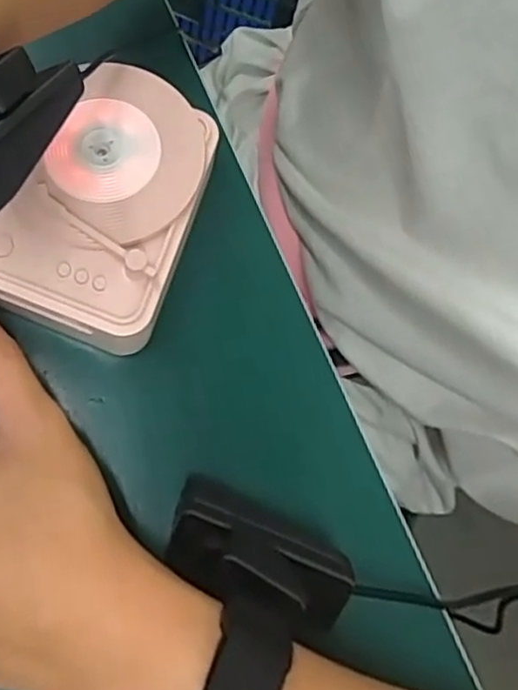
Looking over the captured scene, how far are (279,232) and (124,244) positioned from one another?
0.175 m

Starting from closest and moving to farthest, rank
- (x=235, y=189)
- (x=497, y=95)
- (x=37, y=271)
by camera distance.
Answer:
(x=497, y=95) < (x=37, y=271) < (x=235, y=189)

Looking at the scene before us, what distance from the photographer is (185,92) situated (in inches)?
13.50

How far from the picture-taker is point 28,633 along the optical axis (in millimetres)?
259

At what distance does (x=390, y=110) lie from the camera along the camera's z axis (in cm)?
35.8

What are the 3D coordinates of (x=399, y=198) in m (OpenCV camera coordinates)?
(0.070, -0.076, 0.360)

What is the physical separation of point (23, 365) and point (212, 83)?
1.116ft

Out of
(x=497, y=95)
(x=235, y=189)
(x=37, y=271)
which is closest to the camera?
(x=497, y=95)

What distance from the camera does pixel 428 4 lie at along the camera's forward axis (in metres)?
0.242

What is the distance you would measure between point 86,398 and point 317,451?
0.394ft

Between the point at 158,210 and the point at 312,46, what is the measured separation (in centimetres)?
17.8

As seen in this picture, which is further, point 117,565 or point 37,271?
point 37,271

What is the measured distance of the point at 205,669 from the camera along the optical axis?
26.6cm

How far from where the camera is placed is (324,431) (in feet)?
1.276

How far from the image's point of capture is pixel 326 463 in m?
0.384

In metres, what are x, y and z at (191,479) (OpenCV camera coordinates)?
(-0.035, 0.059, 0.350)

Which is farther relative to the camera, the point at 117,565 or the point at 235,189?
the point at 235,189

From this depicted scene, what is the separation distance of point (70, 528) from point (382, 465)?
29.3 centimetres

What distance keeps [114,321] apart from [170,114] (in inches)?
4.39

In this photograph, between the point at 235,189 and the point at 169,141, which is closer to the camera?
the point at 169,141

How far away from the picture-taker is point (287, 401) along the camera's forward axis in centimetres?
39.0

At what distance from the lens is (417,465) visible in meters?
0.516

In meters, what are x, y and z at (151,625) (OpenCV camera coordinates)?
(-0.041, 0.091, 0.266)
